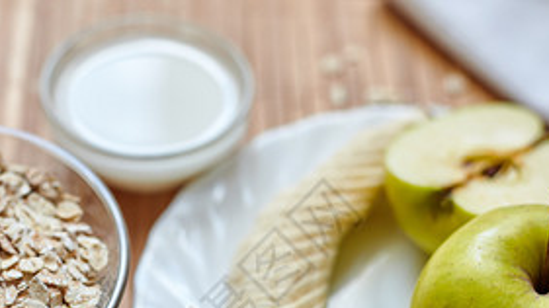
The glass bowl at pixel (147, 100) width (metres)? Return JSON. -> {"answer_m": 0.08}
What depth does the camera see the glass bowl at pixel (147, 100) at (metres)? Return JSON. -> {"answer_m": 0.55}
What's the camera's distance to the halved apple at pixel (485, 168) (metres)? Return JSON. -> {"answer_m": 0.50}
